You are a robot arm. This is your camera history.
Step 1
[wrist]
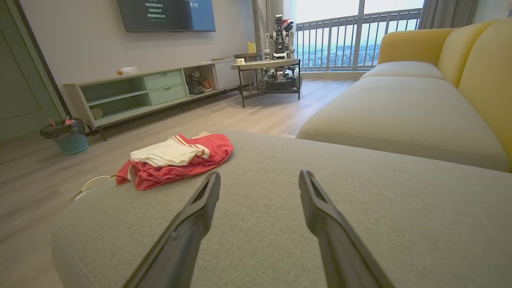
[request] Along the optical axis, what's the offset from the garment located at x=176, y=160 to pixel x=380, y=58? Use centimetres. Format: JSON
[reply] {"estimate_cm": 203}
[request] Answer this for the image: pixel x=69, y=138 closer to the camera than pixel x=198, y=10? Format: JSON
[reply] {"estimate": true}
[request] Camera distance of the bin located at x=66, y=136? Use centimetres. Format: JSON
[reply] {"estimate_cm": 147}
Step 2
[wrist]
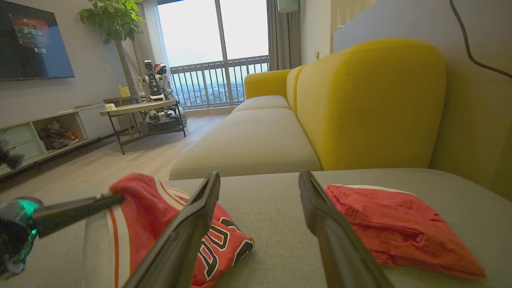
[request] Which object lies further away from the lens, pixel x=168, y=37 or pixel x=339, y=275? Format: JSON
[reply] {"estimate": "pixel x=168, y=37"}
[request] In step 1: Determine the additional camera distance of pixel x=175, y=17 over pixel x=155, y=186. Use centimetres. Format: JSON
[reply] {"estimate_cm": 192}
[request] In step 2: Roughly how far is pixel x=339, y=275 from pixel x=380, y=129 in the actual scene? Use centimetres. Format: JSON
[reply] {"estimate_cm": 61}
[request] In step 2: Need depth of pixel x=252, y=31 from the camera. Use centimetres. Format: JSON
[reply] {"estimate_cm": 363}
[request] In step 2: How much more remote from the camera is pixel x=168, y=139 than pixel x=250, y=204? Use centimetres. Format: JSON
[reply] {"estimate_cm": 213}
